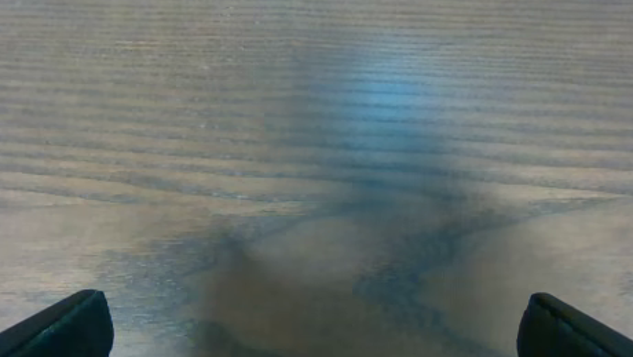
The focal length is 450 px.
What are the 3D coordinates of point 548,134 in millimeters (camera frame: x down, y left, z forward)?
(-19, -102, 196)

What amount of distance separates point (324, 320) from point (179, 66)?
128mm

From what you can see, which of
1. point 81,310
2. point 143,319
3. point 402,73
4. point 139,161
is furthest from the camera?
point 402,73

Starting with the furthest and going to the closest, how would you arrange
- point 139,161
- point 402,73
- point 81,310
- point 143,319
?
1. point 402,73
2. point 139,161
3. point 143,319
4. point 81,310

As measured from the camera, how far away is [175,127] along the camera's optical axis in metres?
0.191

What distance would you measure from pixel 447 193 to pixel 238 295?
9.2 centimetres

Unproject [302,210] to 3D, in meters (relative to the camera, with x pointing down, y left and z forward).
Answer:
(0.012, 0.006, 0.179)

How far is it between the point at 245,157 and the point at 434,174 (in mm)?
79

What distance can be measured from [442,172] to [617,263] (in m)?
0.075

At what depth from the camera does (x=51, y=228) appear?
0.173 meters

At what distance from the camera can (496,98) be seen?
20.2 centimetres

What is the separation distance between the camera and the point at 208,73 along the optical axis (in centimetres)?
20.2

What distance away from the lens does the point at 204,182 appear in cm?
18.3

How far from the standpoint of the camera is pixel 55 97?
19.5cm

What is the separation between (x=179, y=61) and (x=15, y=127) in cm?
7.5

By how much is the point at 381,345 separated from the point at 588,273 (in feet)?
0.280

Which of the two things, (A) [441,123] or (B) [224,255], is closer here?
(B) [224,255]

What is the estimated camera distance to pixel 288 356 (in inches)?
6.27

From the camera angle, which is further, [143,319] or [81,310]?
[143,319]

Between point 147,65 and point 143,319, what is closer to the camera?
point 143,319

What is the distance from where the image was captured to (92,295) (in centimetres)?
9.1

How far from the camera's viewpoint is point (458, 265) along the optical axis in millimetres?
173

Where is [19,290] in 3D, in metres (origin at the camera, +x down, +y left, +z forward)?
(0.041, 0.109, 0.164)
